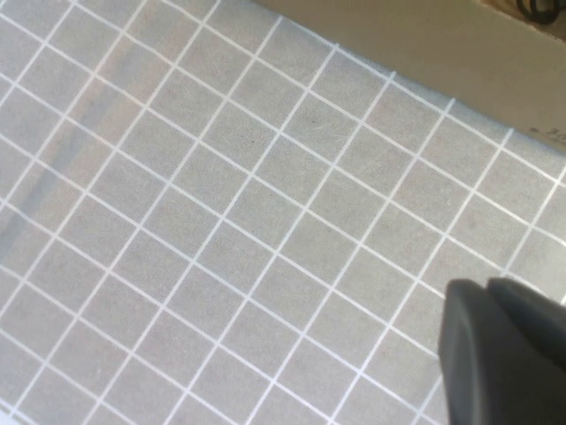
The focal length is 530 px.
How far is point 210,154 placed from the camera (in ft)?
1.323

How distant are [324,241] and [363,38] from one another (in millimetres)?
147

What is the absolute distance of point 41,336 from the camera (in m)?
0.389

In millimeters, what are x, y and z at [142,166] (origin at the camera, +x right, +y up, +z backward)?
(-100, 39, -403)

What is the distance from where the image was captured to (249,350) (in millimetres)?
384

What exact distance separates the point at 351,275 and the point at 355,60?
0.540 ft

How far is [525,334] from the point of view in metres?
0.092

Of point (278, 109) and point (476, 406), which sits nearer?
point (476, 406)

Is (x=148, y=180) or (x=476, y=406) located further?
(x=148, y=180)

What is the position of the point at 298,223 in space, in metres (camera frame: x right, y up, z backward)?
(0.017, -0.004, -0.395)

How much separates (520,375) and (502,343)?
0.038ft

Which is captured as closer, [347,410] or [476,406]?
[476,406]

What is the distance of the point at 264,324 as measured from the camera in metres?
0.386

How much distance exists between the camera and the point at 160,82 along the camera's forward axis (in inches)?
16.19

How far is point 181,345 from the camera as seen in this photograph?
0.385 m

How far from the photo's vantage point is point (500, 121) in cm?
40.0

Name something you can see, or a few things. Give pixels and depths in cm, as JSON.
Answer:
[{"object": "worktop", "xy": [221, 222], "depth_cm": 39.6}, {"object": "shoe box", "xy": [424, 34], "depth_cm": 33.2}]
